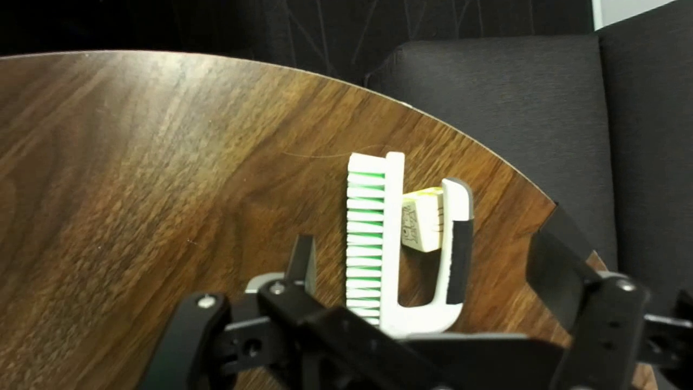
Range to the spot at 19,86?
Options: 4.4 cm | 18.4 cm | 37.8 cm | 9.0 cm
18.4 cm
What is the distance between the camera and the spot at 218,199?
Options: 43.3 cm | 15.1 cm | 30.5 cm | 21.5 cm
21.5 cm
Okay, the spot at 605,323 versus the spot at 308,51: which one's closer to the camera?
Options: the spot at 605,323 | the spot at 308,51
the spot at 605,323
